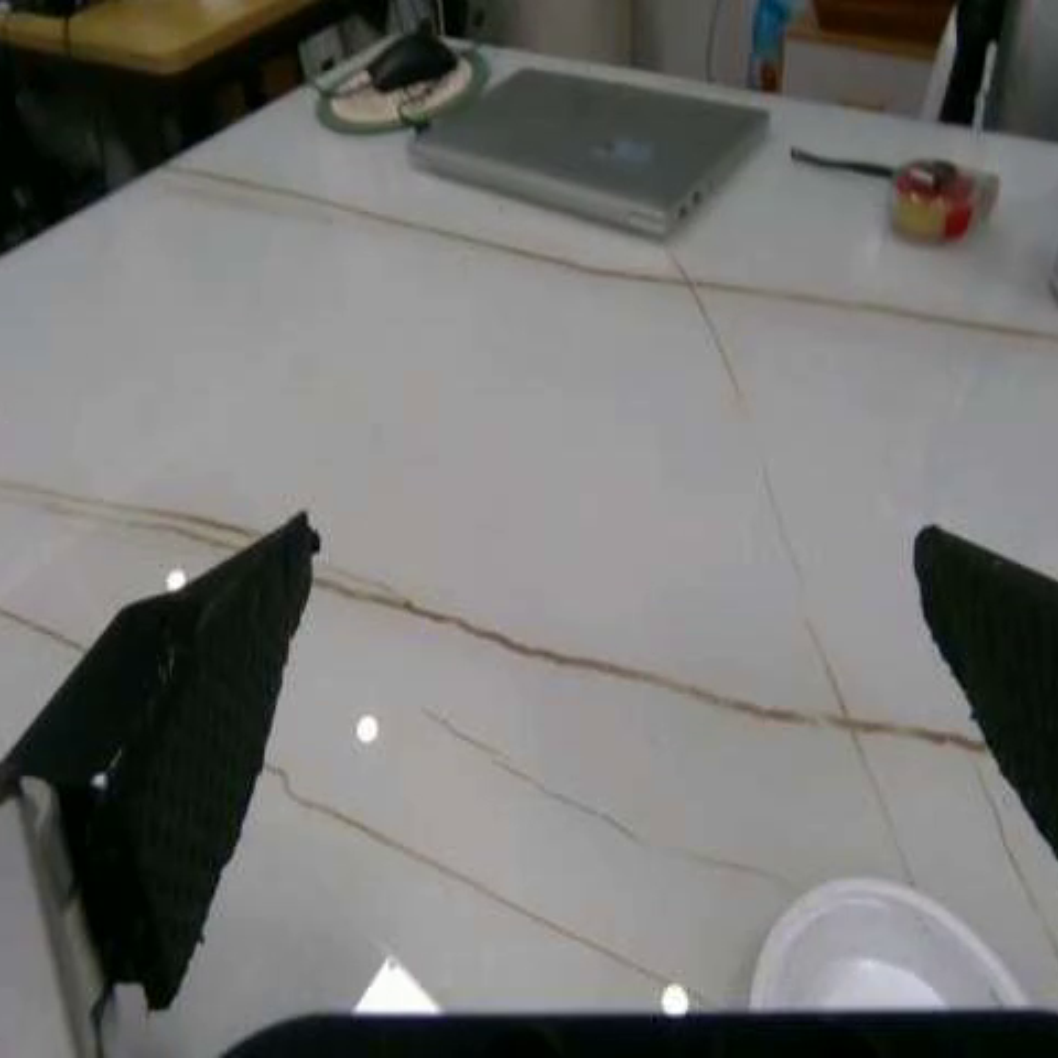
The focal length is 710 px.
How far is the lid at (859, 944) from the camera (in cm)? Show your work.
Actual span ≈ 7.8 cm
Edges: (763, 944), (986, 944)
Apparent span = 986 - 763 = 223 px
Distance from the camera = focal length · actual span / apparent span = 710 · 7.8 / 223 = 24.8 cm
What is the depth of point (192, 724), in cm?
8.4
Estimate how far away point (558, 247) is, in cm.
58.5
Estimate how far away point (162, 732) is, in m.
0.078
